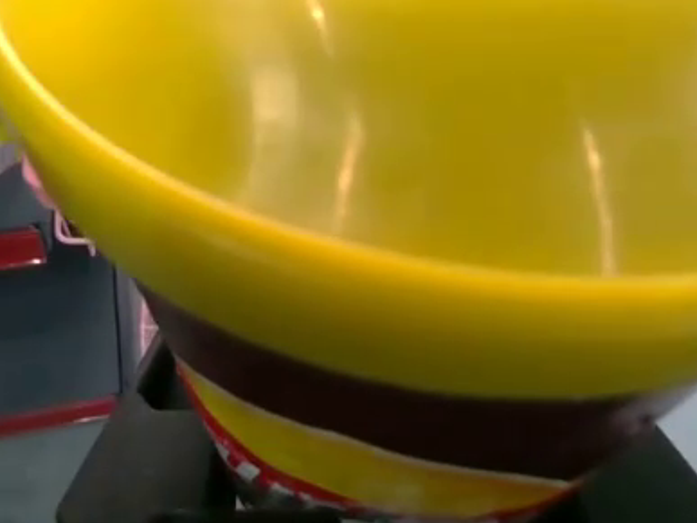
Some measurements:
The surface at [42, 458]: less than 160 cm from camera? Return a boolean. True
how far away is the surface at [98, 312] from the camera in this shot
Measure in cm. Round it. 98 cm.
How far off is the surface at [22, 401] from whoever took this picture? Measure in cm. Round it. 90 cm.
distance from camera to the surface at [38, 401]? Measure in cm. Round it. 90 cm.
